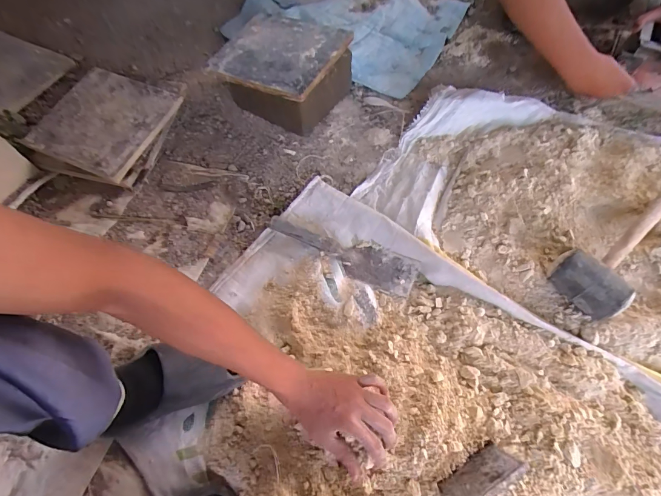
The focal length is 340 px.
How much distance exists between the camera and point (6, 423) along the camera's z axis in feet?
0.947

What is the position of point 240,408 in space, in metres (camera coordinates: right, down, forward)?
(-0.124, 0.221, 0.480)

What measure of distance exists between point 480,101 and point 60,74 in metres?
0.995

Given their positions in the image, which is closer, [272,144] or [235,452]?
[235,452]

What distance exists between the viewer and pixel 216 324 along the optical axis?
34.1cm

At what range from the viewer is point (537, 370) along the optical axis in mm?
488

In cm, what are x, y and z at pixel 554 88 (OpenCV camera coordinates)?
(53.1, -37.9, 81.1)

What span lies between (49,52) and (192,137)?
1.614 feet

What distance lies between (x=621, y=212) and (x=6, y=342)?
0.818 m

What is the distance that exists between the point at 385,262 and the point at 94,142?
0.637 meters

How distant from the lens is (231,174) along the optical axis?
0.717m

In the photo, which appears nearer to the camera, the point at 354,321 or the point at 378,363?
the point at 378,363

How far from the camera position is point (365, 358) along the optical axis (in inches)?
19.93

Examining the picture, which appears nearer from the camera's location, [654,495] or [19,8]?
[654,495]

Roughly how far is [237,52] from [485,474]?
0.831 metres

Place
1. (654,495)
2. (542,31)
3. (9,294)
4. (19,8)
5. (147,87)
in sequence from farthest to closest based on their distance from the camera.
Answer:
(19,8) > (147,87) > (542,31) > (654,495) > (9,294)

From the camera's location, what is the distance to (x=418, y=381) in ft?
1.570

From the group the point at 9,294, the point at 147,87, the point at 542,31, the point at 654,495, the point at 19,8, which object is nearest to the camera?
the point at 9,294

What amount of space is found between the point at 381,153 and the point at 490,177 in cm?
21.9

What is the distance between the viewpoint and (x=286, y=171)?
2.342 feet

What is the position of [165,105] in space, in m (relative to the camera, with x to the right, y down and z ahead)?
(-0.359, -0.309, 0.747)

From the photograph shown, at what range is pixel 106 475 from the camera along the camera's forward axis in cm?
47.6

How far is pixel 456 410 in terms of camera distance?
45.1 centimetres
